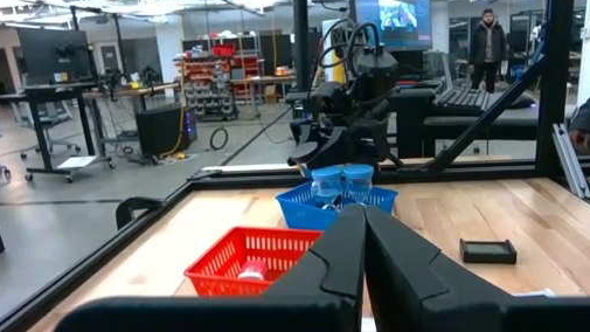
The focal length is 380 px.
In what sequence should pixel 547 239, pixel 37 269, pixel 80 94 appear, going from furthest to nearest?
pixel 80 94 > pixel 37 269 > pixel 547 239

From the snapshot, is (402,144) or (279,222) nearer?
(279,222)

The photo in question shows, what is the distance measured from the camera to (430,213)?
2.030 feet

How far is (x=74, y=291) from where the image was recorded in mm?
500

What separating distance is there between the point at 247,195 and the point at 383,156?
316 mm

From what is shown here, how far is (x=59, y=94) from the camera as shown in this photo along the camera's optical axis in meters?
3.509

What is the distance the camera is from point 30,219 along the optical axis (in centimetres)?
277.9

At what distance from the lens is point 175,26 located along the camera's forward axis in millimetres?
4638

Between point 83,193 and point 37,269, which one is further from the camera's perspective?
point 83,193

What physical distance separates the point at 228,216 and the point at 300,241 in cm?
23.9

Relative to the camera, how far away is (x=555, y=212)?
57.7 cm

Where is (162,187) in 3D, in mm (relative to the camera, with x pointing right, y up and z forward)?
(-1047, -169, 3136)

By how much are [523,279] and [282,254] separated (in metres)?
0.291

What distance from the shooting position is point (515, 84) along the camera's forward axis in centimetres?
68.2

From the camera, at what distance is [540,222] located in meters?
0.549

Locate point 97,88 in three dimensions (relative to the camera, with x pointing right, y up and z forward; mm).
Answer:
(-1887, 752, 3769)

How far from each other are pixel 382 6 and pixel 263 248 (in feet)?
2.940

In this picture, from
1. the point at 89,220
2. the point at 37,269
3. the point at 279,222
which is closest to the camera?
the point at 279,222

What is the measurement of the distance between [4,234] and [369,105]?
285.0 cm

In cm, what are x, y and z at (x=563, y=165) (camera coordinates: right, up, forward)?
(50.6, 0.1, 66.5)

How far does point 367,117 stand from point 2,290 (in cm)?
216.0

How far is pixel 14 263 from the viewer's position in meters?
2.208

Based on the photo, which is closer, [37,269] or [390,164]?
[390,164]
